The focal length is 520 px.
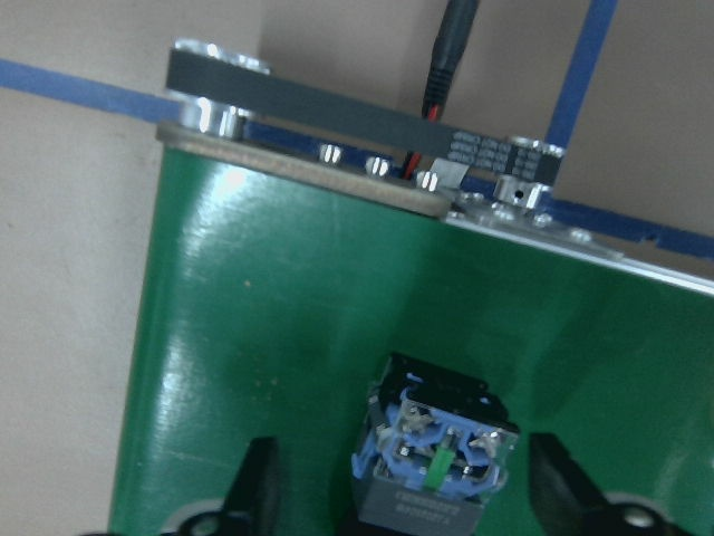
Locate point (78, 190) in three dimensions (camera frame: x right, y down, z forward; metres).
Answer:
(-0.113, -0.032, 0.207)

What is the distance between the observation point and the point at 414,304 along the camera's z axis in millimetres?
151

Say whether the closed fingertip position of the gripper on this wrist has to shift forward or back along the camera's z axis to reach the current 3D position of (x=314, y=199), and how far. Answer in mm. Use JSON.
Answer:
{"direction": "back", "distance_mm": 20}

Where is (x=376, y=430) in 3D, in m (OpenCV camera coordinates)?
(0.005, 0.046, 0.147)

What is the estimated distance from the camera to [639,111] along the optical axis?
20.5cm

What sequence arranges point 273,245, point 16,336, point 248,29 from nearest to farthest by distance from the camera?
point 273,245
point 248,29
point 16,336

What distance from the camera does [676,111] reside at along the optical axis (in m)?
0.206

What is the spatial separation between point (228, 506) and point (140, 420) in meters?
0.061

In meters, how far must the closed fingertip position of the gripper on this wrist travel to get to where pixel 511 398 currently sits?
0.039

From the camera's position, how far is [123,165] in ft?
0.672

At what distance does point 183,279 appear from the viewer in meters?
0.146

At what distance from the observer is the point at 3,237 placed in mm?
212

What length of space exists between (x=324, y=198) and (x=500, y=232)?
0.051 m

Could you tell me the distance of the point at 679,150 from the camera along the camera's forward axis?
21.0cm

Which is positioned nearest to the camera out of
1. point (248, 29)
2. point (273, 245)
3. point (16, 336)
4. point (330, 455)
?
point (273, 245)

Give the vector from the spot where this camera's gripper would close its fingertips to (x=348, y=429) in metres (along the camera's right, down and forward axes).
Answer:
(-0.016, -0.008, 0.002)

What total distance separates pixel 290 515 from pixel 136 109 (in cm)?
15.8

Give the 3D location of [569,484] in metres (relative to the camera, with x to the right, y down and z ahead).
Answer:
(0.049, 0.050, 0.120)

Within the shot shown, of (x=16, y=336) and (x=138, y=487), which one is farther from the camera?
(x=16, y=336)

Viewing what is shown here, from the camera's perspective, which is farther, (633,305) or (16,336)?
(16,336)

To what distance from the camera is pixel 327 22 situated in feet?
0.628

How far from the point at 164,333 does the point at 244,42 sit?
11.2 cm

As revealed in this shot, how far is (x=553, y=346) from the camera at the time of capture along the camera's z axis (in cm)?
15.7

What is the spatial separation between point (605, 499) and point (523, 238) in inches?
2.72

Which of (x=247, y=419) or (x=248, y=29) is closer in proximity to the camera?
(x=247, y=419)

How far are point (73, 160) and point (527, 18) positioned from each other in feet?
0.600

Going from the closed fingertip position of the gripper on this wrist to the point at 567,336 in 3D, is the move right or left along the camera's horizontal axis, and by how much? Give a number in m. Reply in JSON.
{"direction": "right", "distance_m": 0.050}
